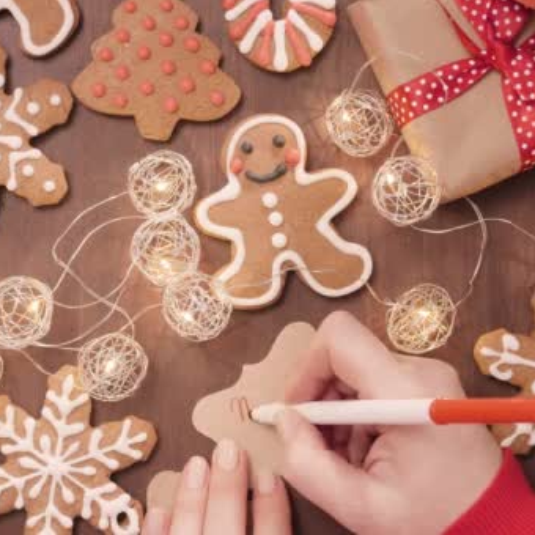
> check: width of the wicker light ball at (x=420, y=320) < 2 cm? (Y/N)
N
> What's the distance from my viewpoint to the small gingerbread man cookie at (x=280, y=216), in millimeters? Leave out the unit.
571
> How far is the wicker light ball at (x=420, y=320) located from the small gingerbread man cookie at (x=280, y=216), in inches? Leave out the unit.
3.2
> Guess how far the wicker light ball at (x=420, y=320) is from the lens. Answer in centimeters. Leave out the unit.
56.3
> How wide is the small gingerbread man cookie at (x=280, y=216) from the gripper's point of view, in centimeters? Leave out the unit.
7.2
